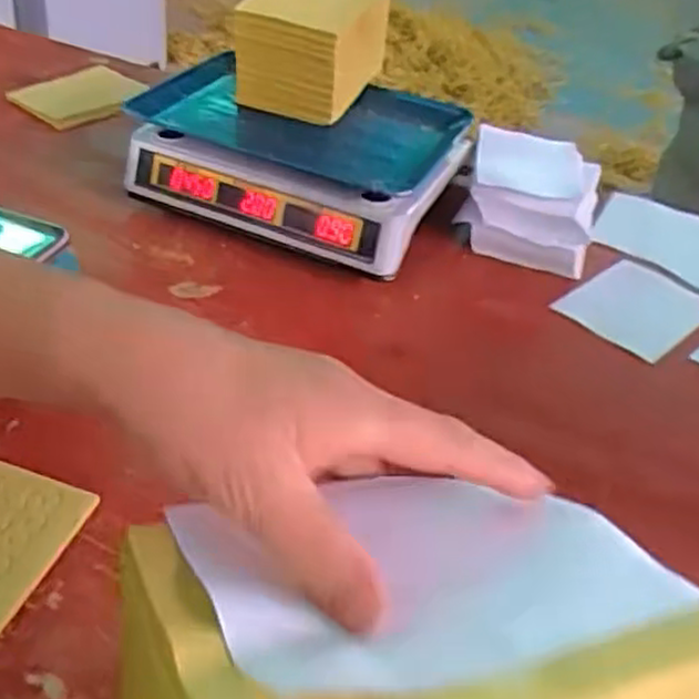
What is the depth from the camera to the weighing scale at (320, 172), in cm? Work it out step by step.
Edges: (131, 99), (438, 198)
Real size parallel to the image plane: about 37.8 cm
Size in pixels = sqrt((438 - 131)^2 + (198 - 99)^2) = 323 px
Focal length: about 800 px
Depth = focal length * real size / size in pixels = 800 * 37.8 / 323 = 93.6 cm
